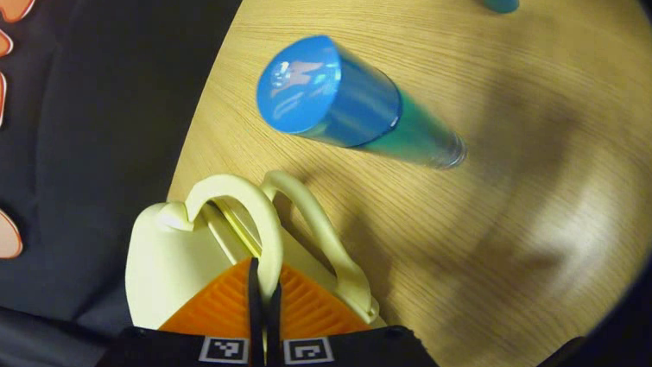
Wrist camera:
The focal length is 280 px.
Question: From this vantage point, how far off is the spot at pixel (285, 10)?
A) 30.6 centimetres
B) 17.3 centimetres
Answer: A

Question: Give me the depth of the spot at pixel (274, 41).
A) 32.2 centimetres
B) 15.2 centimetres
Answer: A

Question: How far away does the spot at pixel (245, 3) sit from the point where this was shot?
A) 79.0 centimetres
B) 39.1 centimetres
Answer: B

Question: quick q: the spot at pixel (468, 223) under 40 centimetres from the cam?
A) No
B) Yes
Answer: B

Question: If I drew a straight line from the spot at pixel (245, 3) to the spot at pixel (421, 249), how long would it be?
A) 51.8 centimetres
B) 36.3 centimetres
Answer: A

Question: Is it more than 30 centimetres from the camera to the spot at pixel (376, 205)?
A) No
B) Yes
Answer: A

